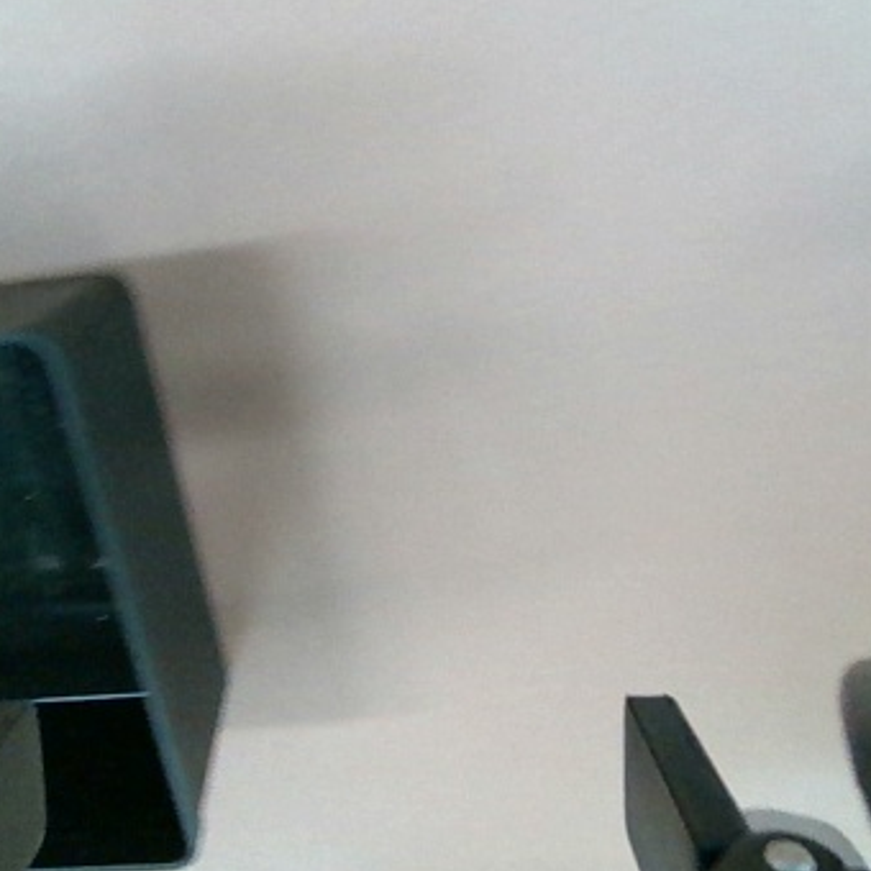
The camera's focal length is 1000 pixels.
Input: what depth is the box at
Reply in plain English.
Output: Seen from the camera, the box lies at a depth of 39.8 cm.
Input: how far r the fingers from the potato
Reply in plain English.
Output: No potato in view, so I can't say.
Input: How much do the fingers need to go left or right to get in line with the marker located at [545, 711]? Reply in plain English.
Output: This photo doesn't show any marker.
